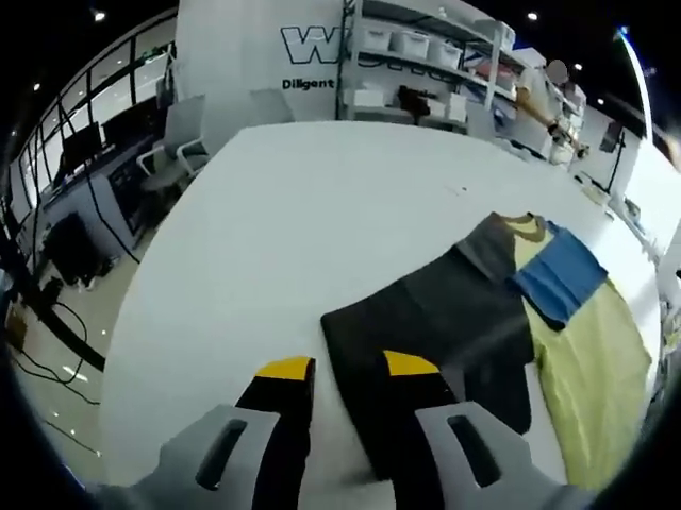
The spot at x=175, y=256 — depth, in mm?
It's 205 millimeters away.
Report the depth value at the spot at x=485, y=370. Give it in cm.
Looks like 12.8 centimeters.
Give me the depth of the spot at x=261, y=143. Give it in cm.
The camera is 50.9 centimeters from the spot at x=261, y=143.
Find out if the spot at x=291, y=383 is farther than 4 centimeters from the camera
yes
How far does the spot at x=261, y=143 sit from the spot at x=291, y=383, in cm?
Looks like 58.3 centimeters.
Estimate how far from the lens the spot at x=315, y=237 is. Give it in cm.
The camera is 23.7 centimeters from the spot at x=315, y=237.
